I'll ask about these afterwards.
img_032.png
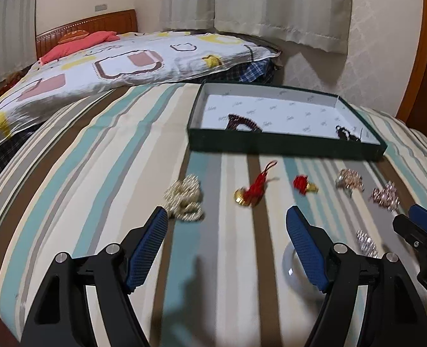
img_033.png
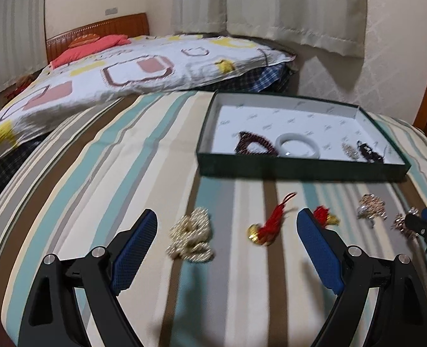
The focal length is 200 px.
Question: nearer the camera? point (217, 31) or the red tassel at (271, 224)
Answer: The red tassel at (271, 224) is closer to the camera.

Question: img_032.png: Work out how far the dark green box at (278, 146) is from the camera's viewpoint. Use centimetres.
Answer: About 24.6cm.

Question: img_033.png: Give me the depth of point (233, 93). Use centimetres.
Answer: 36.4cm from the camera.

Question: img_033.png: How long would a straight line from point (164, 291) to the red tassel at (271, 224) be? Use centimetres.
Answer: Straight line: 11.5cm.

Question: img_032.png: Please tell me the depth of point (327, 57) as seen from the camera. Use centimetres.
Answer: Looks like 71.5cm.

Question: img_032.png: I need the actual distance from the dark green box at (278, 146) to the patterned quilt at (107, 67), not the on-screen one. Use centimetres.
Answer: They're about 65.3cm apart.

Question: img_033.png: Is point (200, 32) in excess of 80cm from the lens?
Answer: yes

